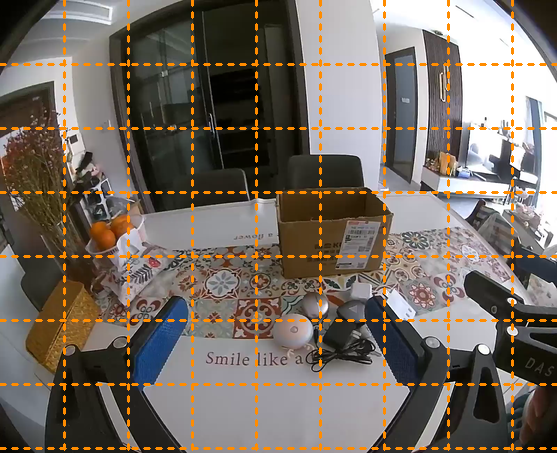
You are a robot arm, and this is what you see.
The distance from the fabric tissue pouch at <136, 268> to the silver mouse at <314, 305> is 18.1 inches.
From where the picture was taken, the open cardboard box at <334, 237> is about 16.6 inches away.
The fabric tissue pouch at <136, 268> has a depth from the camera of 18.9 inches.
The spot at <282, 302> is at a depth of 17.4 inches.
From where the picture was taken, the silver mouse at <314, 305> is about 15.5 inches away.
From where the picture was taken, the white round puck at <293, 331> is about 13.6 inches away.
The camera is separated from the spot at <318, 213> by 22.0 inches.
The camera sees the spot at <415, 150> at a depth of 95.4 inches.
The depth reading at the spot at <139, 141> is 60.0 inches.
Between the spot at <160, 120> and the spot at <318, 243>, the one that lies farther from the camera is the spot at <160, 120>.
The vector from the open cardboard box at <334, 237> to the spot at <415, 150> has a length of 119.4 inches.
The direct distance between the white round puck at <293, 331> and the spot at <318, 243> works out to 7.1 inches.
